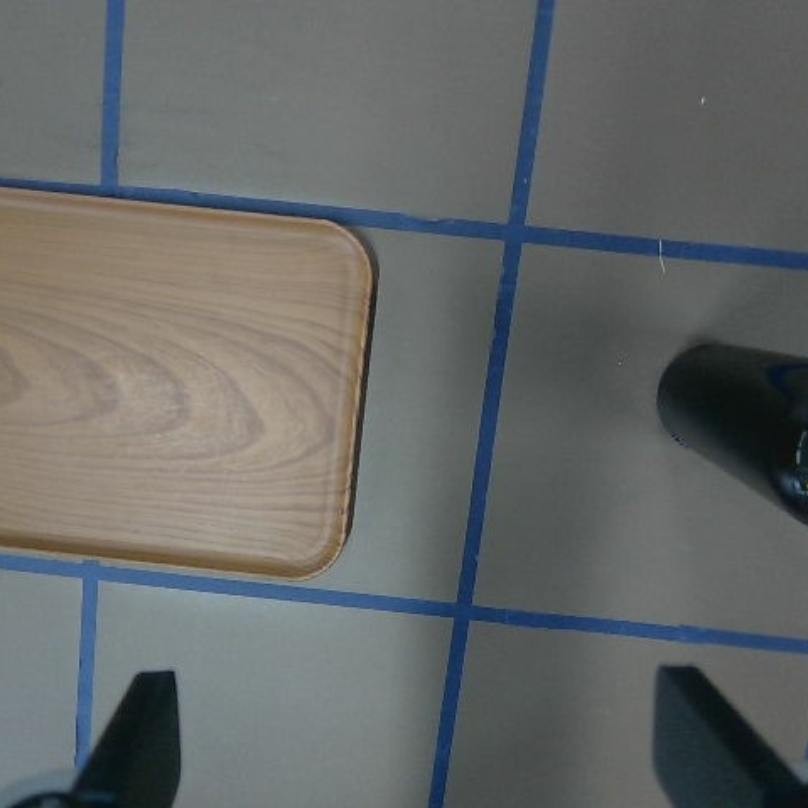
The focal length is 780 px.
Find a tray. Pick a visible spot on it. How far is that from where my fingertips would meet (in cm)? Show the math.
Where the fingertips would meet: at (410, 687), depth ≈ 16.0 cm
Tray: at (100, 378), depth ≈ 48.5 cm
Forward = object depth - fingertip depth = 48.5 - 16.0 = 32.5 cm
Right of the fingertips ≈ -16.9 cm
Down from the fingertips ≈ -7.4 cm
Total distance = √(forward² + right² + down²) = √(32.5² + (-16.9)² + (-7.4)²) = 37.4 cm
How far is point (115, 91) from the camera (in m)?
0.456
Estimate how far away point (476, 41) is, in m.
0.445
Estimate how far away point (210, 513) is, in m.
0.497
